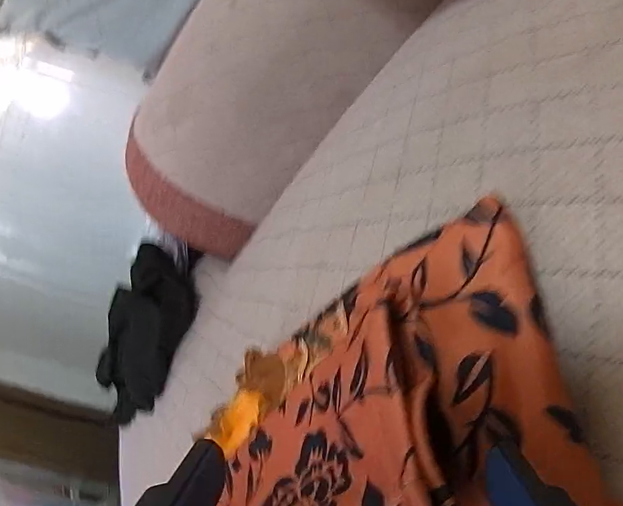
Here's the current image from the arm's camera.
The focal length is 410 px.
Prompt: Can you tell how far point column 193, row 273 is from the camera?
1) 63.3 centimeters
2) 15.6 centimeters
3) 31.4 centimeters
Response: 1)

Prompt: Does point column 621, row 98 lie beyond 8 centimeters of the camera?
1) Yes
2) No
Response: 1)

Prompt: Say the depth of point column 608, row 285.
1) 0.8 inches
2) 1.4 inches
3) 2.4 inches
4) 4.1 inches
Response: 4)

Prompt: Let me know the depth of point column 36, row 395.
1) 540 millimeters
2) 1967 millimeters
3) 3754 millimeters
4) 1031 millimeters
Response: 4)

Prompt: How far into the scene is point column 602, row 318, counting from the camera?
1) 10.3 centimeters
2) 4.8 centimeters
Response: 1)

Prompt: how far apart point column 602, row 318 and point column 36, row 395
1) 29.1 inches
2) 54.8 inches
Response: 2)

